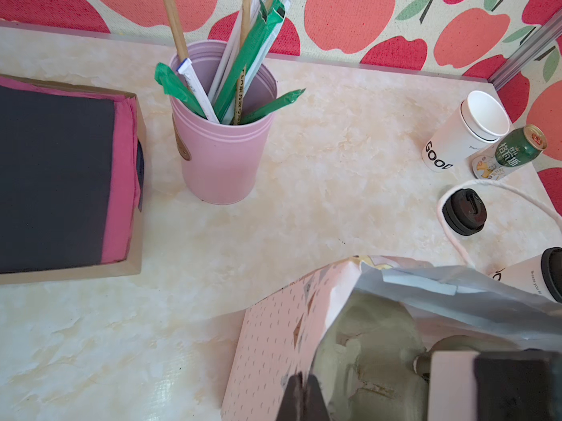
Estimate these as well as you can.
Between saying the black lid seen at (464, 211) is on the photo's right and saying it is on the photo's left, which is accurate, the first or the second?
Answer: the first
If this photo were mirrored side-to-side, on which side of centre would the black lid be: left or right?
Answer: left
